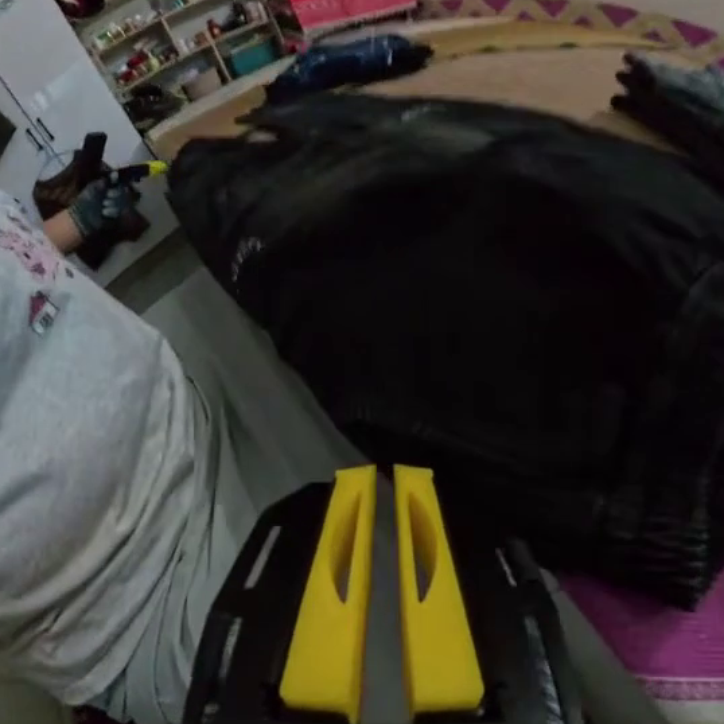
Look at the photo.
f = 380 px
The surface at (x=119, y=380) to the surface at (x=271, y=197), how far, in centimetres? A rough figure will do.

24 cm

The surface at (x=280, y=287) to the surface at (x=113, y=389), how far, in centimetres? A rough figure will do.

15 cm

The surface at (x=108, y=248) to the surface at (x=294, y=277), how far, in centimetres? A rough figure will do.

237 cm

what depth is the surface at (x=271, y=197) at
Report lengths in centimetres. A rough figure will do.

39 cm

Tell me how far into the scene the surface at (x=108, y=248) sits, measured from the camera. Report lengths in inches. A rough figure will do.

80 in

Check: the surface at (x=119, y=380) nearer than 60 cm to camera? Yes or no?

Yes

